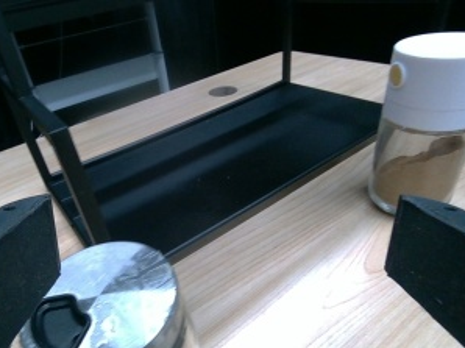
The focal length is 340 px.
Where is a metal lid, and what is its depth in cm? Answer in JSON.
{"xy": [117, 276], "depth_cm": 12.3}
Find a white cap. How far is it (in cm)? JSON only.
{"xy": [450, 66], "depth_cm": 19.9}
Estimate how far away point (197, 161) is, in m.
0.378
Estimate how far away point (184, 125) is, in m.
0.455
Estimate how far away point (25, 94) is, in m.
0.224
